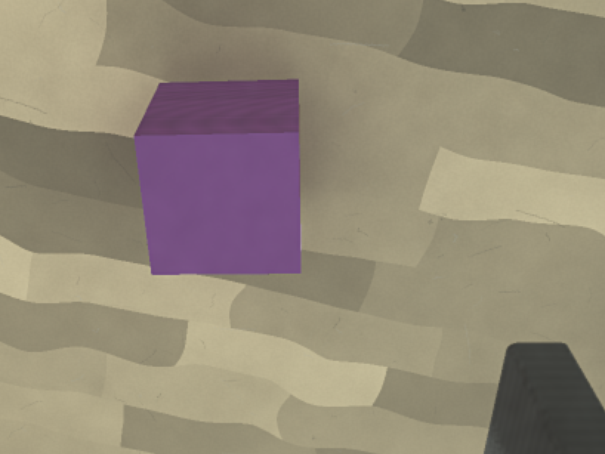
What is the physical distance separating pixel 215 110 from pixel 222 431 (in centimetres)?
14.2

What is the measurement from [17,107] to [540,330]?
189 millimetres

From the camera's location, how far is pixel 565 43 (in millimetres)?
223

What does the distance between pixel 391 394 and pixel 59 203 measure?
0.137 m

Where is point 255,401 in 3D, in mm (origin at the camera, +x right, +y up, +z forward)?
(-18, -65, 287)

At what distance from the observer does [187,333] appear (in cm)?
27.2

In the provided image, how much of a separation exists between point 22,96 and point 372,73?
105 mm

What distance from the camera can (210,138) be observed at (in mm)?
191

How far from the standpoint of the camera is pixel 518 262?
258mm

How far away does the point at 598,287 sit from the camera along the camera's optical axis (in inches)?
10.34

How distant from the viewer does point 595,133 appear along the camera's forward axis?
236mm

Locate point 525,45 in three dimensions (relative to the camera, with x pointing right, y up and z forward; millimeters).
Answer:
(63, 51, 223)

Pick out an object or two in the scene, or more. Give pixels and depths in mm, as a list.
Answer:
- block (221, 178): 196 mm

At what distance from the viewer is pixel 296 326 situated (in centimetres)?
27.0

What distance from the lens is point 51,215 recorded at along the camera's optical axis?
248 mm
